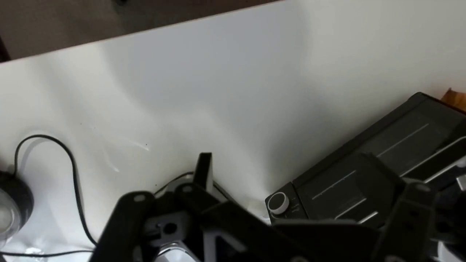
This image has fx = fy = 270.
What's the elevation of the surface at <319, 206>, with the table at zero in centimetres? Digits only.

10.5

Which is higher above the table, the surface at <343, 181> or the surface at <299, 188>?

surface at <343, 181>

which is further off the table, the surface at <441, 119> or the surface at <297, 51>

surface at <441, 119>

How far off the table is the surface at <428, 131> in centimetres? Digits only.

9.9

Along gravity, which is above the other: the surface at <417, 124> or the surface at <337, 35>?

surface at <417, 124>

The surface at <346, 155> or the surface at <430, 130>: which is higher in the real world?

surface at <430, 130>

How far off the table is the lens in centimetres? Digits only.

49.9

